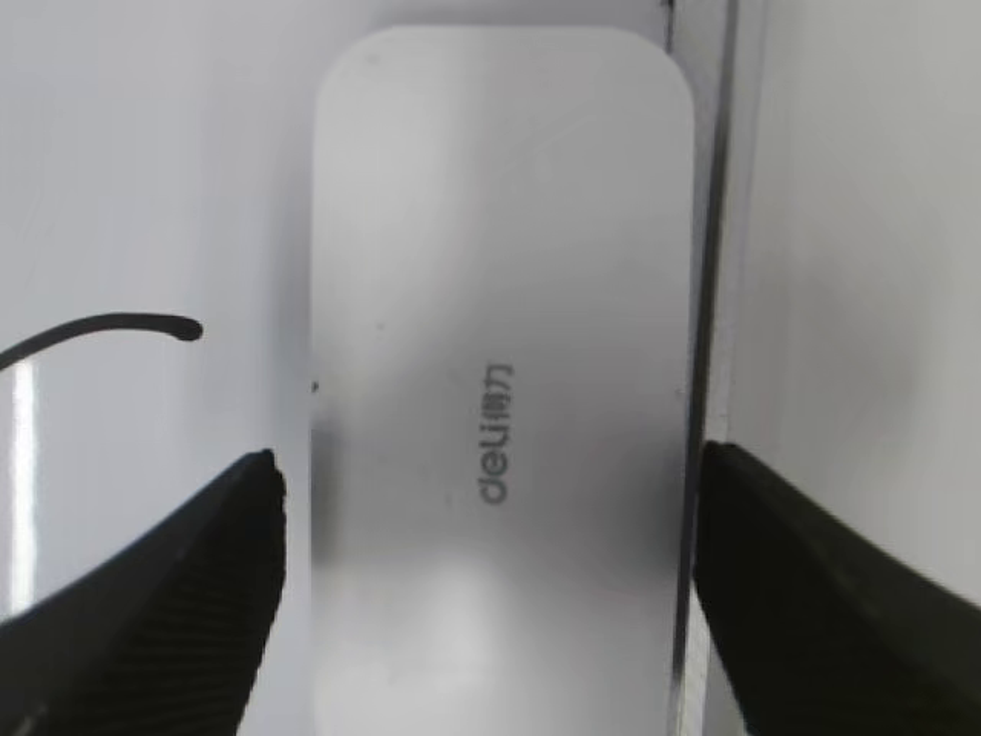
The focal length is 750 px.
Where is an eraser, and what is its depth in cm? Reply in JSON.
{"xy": [498, 307], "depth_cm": 12.8}
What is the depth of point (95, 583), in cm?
8.1
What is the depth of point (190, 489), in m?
0.166
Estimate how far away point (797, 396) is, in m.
0.163
